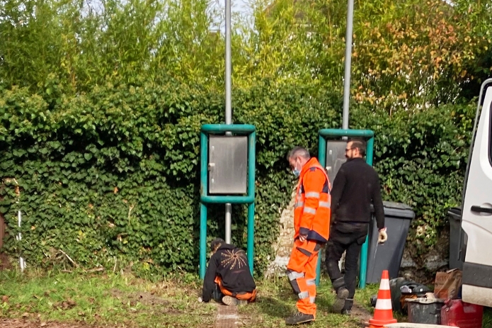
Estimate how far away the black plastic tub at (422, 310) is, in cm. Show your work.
Endpoints: (406, 303), (443, 303)
True span ≈ 36.4 cm
Span in the image = 443 - 406 = 37 px
Focal length ≈ 820 px
Depth = focal length * true span / span in the image = 820 * 36.4 / 37 = 806.7 cm
